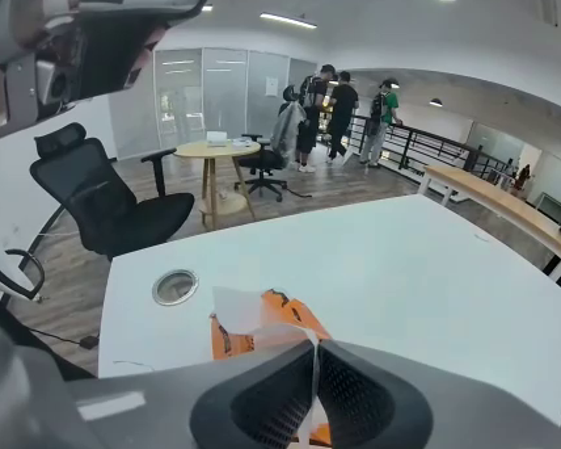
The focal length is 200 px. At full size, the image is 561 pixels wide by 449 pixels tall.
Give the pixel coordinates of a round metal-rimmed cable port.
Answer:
[174, 288]

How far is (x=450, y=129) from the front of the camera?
3.65m

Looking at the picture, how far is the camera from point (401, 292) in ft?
0.84

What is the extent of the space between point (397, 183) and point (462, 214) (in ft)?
3.68

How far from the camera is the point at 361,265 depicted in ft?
1.01

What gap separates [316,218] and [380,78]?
584.1 cm

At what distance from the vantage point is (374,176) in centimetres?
300.4

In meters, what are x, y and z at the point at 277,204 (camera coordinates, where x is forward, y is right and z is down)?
(2.069, -0.037, -0.211)

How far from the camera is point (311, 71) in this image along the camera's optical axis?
4324mm

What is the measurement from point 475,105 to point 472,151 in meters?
2.07

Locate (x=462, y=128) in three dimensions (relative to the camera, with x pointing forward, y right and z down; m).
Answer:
(3.359, 4.246, -2.533)

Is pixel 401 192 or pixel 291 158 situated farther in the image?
pixel 401 192

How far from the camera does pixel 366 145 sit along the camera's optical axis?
10.880ft

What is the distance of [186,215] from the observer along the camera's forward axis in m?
1.13

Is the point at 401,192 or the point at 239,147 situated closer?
the point at 239,147

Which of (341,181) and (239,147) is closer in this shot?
(239,147)

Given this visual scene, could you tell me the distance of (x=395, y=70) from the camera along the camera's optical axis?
2.78 meters

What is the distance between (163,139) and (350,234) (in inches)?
189.85
